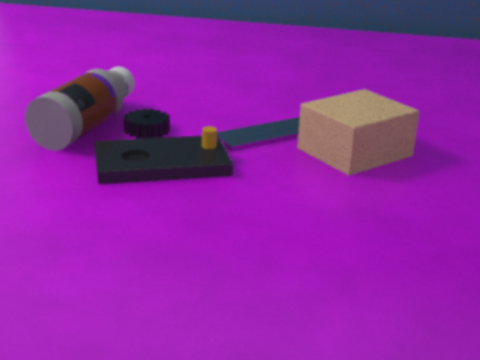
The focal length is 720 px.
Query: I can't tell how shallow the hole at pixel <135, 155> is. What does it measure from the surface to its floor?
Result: 0.4 cm
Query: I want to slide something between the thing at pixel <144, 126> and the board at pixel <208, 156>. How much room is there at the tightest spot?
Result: 2.3 cm
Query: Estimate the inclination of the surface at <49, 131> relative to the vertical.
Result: 0 deg
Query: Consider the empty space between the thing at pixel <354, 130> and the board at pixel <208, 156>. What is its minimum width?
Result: 6.6 cm
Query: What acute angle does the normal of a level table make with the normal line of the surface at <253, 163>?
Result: 0 deg
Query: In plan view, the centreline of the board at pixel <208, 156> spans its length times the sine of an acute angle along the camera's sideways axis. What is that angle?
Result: 76 deg
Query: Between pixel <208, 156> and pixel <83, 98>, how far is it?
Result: 12.0 cm
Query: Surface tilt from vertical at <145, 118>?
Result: 89 deg
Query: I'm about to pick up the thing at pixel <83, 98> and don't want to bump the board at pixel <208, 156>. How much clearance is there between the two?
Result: 1.5 cm
